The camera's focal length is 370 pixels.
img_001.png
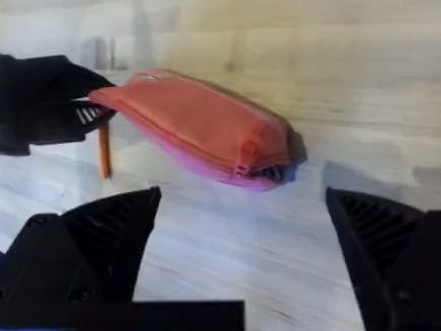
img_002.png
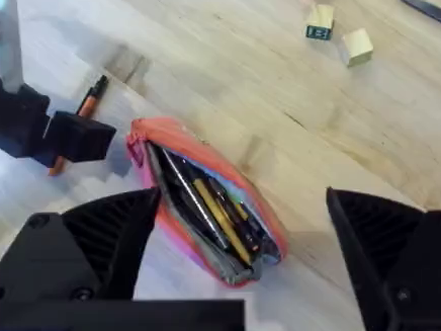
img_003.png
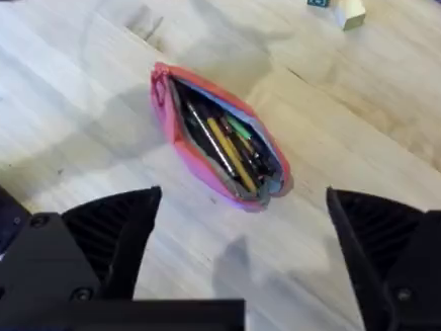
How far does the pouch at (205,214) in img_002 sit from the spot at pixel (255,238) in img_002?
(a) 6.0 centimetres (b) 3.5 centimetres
a
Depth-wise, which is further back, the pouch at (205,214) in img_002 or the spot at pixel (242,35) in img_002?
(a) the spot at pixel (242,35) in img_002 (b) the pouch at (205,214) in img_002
a
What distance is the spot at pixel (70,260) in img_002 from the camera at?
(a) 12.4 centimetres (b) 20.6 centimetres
a
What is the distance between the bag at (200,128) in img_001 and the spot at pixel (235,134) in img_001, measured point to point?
3.2 centimetres
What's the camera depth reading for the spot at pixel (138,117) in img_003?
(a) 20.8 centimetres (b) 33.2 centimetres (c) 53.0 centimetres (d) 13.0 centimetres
c
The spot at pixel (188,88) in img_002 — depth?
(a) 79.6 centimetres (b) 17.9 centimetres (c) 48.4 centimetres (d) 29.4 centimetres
c
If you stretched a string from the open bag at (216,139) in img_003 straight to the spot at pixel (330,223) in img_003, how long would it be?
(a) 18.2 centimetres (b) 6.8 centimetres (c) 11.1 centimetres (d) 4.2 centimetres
a
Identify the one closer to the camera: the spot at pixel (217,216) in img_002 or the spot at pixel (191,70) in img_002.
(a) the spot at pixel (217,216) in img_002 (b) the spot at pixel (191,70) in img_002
a
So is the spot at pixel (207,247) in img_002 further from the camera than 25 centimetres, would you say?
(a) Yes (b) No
a
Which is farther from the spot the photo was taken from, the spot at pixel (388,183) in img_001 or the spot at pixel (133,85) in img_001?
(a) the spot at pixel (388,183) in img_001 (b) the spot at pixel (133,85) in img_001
b
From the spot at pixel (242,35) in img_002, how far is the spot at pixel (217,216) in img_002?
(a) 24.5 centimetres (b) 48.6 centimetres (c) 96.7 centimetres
a
